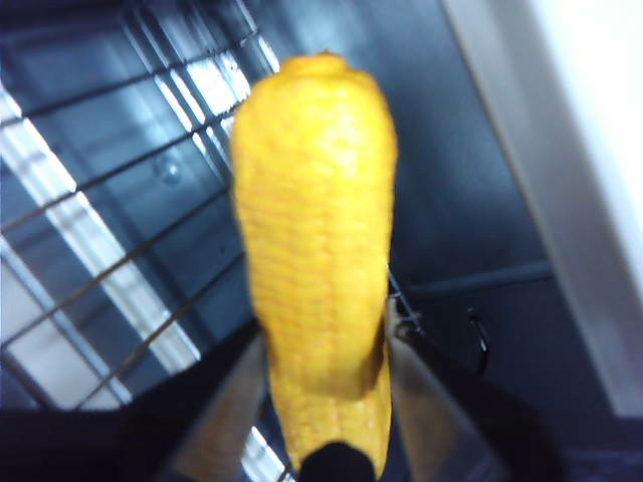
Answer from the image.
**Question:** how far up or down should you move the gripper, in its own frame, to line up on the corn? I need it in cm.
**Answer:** Roughly 3.6 cm up.

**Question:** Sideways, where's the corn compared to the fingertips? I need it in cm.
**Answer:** 0.3 cm to the left, roughly.

